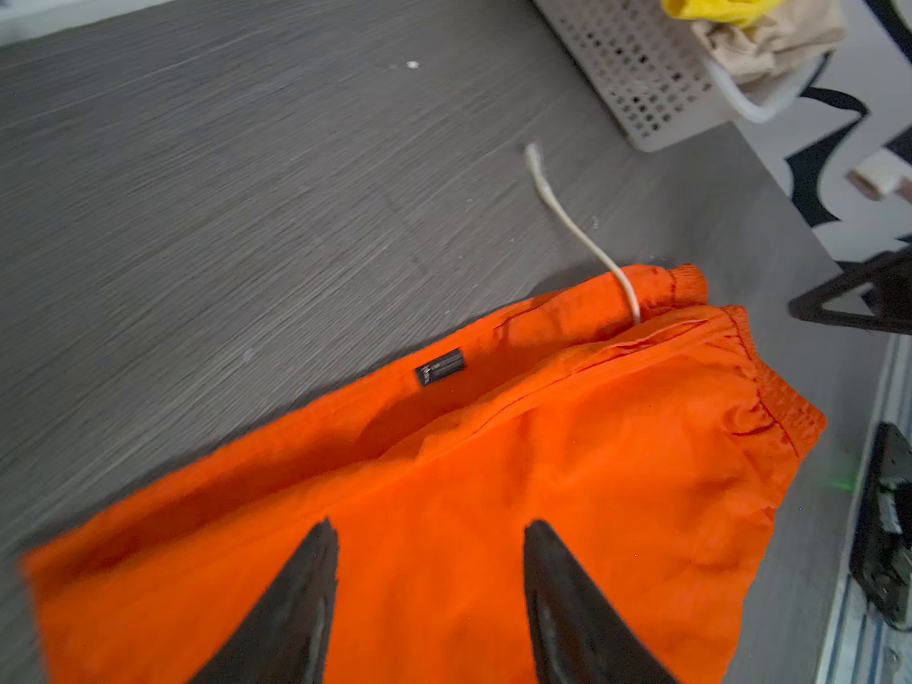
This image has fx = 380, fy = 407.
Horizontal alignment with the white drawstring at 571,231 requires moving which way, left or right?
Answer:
right
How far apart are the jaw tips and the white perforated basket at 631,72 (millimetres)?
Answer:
432
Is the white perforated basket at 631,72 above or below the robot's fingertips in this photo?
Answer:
above
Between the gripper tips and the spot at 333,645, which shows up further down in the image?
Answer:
the spot at 333,645
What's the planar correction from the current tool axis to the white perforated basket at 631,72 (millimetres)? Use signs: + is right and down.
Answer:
[199, -128]
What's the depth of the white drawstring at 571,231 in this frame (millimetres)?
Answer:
347
